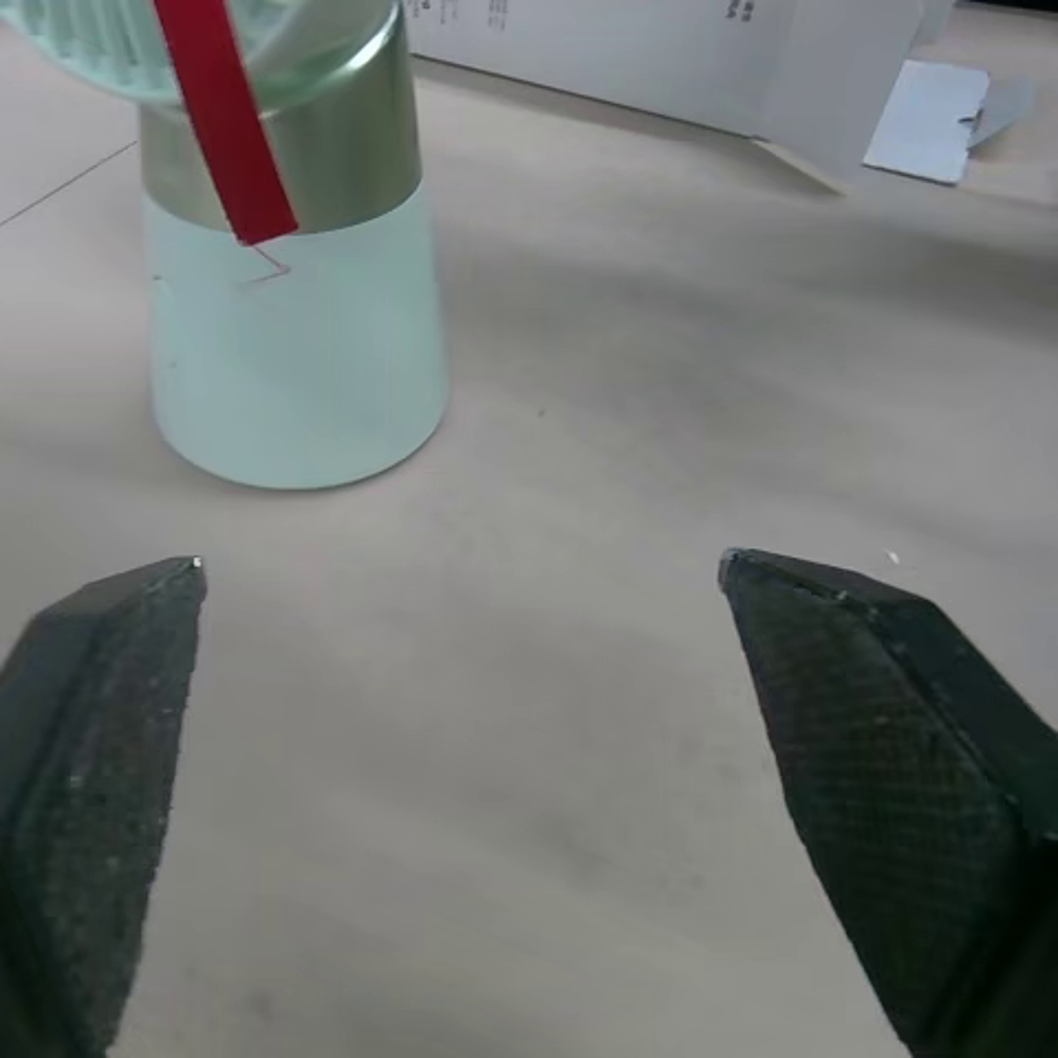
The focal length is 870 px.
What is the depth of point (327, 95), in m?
0.161
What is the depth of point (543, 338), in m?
0.266
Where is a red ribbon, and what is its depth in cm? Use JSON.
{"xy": [219, 122], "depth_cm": 13.2}
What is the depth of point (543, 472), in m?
0.223
